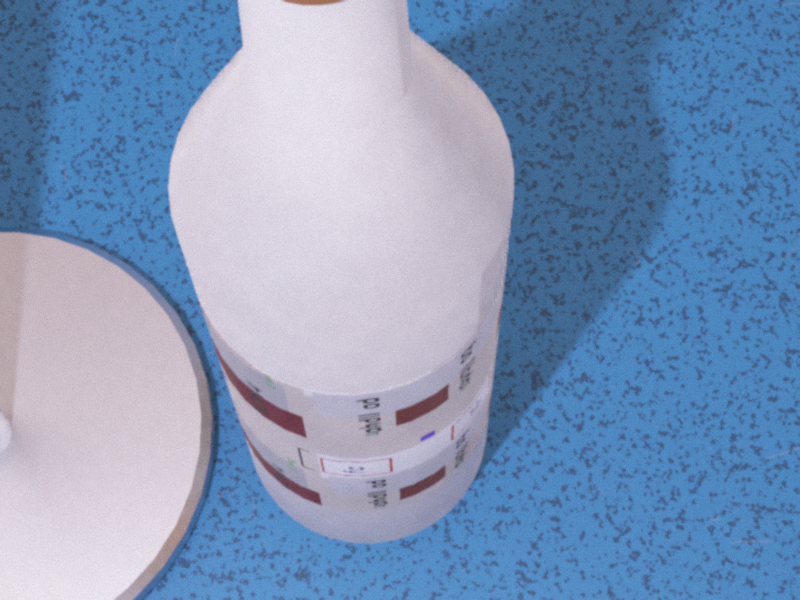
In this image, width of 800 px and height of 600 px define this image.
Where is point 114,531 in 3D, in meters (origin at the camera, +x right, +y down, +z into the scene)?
(-0.087, 0.071, 0.527)

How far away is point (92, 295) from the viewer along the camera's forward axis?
0.56m

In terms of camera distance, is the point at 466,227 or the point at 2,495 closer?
the point at 466,227

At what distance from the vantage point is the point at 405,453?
1.487ft

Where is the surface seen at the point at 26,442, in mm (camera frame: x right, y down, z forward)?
(-116, 44, 538)

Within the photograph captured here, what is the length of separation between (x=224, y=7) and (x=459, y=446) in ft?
0.68

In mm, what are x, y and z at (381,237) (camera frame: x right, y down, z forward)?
(-4, -13, 346)

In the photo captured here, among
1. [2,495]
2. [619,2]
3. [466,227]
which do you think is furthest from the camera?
[619,2]

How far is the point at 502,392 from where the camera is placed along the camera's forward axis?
0.56 metres

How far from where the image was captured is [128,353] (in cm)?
54.8

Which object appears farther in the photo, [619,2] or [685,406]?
[619,2]

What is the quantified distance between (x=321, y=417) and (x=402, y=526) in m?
0.12

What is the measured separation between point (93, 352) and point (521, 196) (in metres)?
0.15

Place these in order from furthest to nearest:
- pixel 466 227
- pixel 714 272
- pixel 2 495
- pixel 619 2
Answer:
1. pixel 619 2
2. pixel 714 272
3. pixel 2 495
4. pixel 466 227

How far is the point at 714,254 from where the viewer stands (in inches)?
22.54

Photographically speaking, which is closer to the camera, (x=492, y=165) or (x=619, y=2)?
(x=492, y=165)

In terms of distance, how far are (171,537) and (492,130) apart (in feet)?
0.69

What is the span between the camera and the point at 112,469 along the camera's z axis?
1.753 feet

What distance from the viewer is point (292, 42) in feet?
0.97

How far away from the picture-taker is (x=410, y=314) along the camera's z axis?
36.4cm

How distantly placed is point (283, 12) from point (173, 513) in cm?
27.1

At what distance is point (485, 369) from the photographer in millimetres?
446
